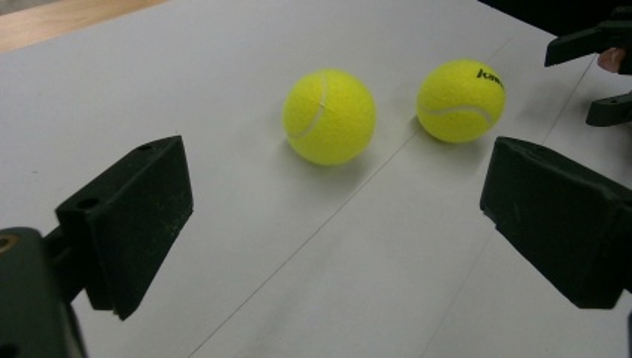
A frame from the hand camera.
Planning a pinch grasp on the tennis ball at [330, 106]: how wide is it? approx. 60 mm
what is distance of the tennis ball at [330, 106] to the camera approx. 201 mm
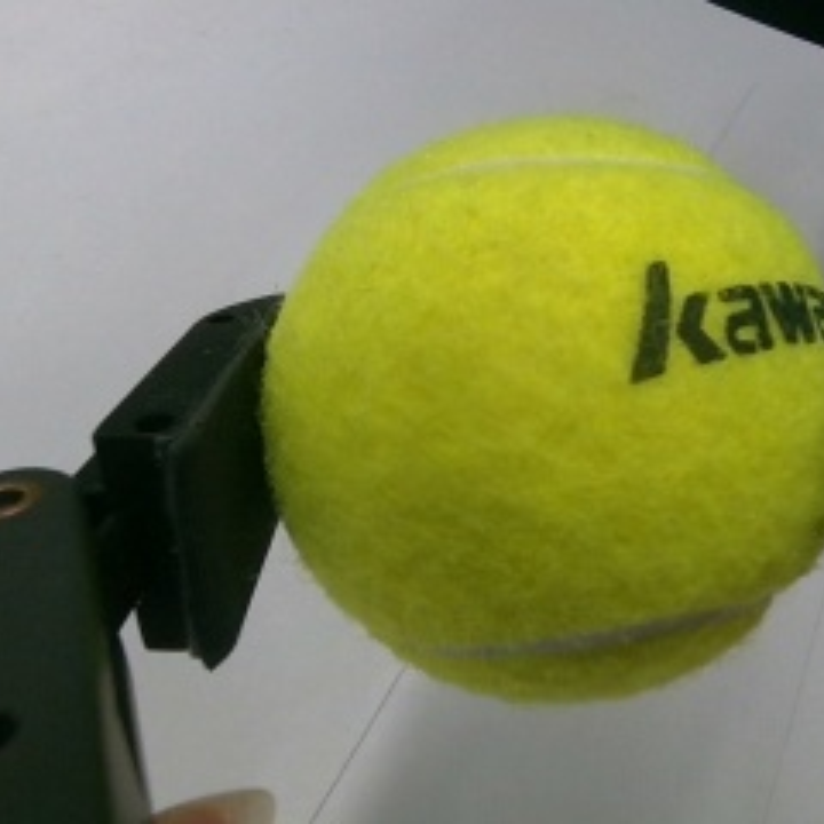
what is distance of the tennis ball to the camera approx. 67 mm
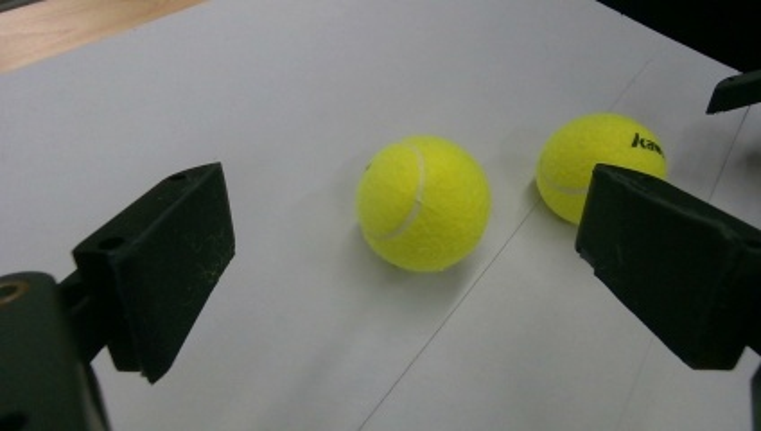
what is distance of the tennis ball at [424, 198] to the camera approx. 165 mm
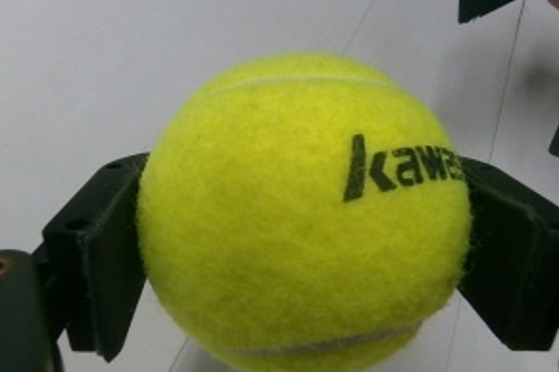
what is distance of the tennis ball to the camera approx. 68 mm
